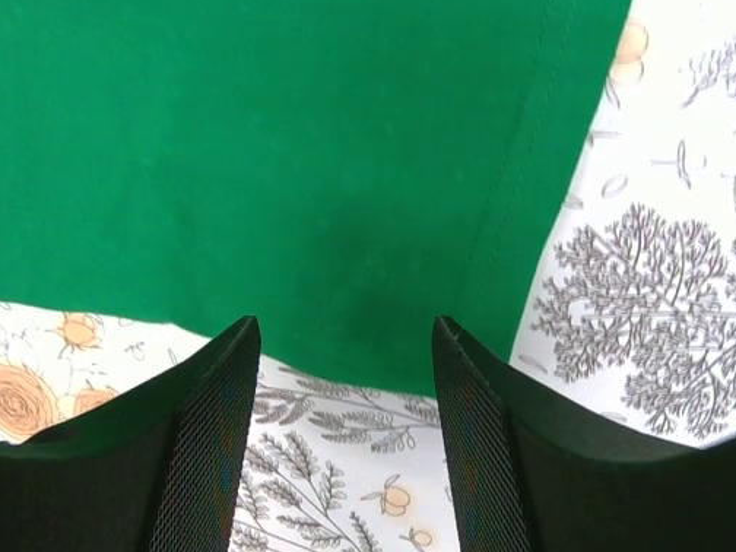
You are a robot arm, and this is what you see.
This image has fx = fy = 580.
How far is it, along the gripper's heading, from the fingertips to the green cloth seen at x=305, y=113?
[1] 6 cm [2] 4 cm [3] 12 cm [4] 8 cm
[1] 6 cm
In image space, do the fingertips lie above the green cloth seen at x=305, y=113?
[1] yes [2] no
[2] no
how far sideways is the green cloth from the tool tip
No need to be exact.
left by 1 cm
